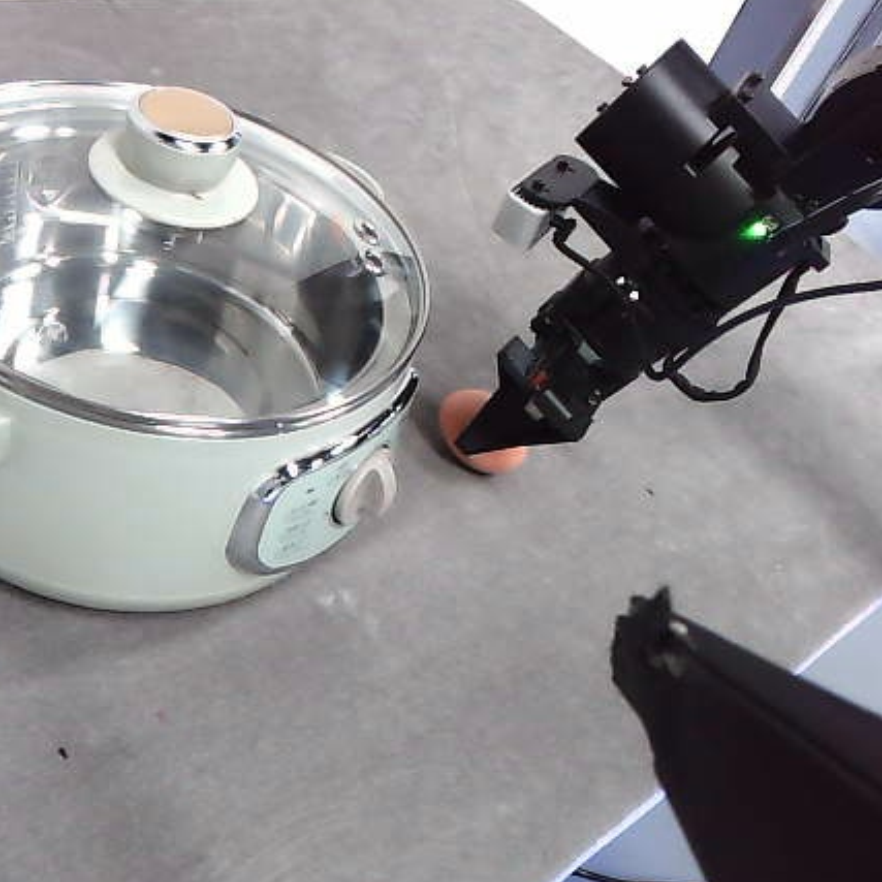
In the image, is the lid down or up with respect to the brown egg? Answer: up
Going sideways, which direction moves the gripper away from the lid: right or left? Answer: right
Work out the camera-relative left/right, up/down and forward/back move that takes the brown egg near [459, 410] to the spot where the pot near [137, 337] is. Answer: 18.9 cm to the left, then 4.1 cm up, then 2.7 cm back
After the gripper moves 68 cm in its pointing direction, are the fingertips short of the point level with the lid? Answer yes or no. Answer: no
